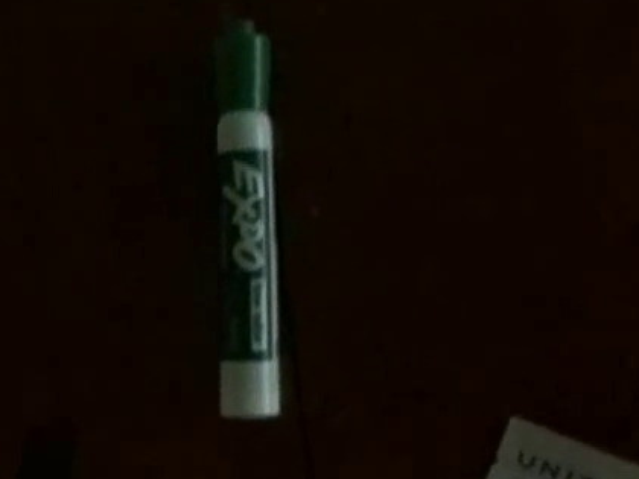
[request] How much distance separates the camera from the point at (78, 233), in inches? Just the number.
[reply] 14.7
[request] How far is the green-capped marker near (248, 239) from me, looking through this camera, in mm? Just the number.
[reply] 349
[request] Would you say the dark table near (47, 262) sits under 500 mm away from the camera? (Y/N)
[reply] Y
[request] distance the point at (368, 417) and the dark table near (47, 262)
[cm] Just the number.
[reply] 12.1
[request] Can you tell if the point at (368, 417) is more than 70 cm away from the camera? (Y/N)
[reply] N
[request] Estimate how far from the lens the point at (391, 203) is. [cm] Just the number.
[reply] 35.2
